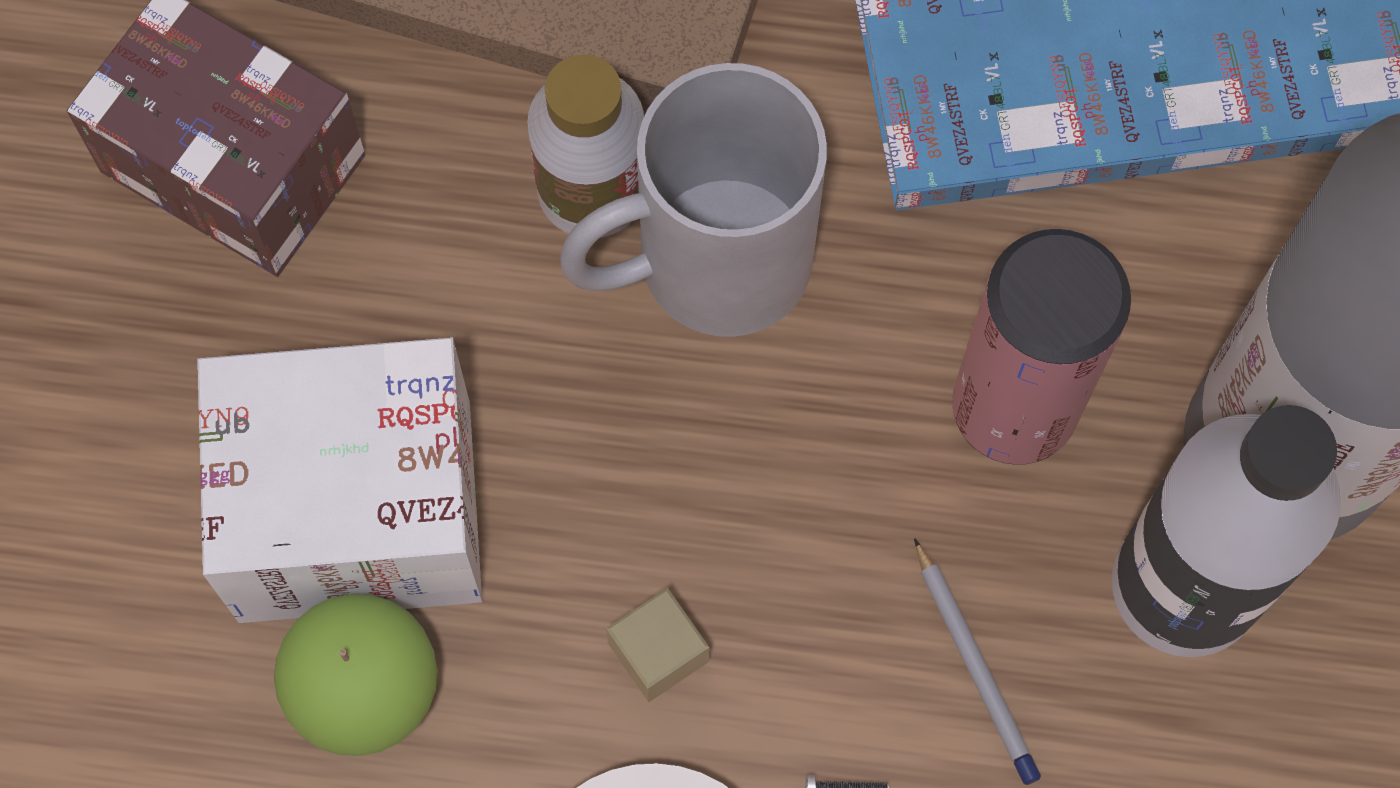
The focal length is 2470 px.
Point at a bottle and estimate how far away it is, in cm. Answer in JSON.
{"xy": [584, 140], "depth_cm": 97.8}
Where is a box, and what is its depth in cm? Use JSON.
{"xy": [219, 131], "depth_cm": 99.9}
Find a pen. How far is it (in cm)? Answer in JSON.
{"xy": [977, 668], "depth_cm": 98.6}
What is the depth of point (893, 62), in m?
1.06
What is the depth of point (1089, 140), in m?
1.05
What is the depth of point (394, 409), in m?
0.94
